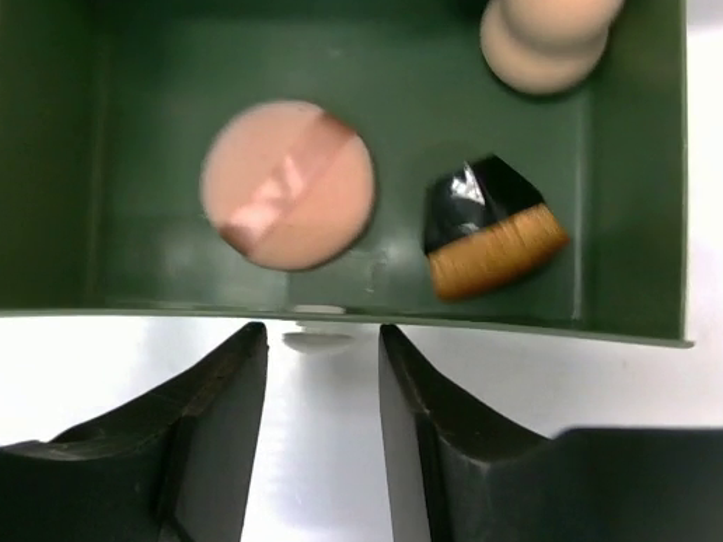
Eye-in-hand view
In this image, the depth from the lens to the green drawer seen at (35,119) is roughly 6.5 inches.
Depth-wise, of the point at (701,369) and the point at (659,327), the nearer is the point at (659,327).
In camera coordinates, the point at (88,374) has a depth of 7.8 inches.
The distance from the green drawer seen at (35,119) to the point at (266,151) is 2.8 inches.
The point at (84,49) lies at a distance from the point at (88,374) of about 4.6 inches.
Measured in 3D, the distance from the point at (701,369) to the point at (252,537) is 6.6 inches.
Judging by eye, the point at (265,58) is 7.7 inches from the camera.
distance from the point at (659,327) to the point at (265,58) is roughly 6.0 inches
